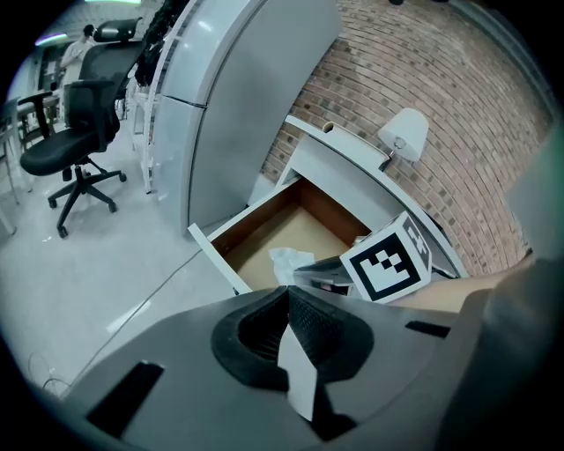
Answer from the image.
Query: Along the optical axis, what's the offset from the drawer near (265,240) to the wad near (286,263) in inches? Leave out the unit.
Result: -3.7
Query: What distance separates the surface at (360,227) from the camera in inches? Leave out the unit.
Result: 13.1
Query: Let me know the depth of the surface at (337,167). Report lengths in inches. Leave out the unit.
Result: 9.3
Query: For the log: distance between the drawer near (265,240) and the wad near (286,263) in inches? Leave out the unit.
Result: 4.4
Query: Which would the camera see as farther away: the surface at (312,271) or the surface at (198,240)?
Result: surface at (312,271)
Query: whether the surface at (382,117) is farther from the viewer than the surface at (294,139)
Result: no
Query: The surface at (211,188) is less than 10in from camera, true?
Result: no
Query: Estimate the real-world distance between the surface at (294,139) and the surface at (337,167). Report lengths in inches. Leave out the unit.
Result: 26.6
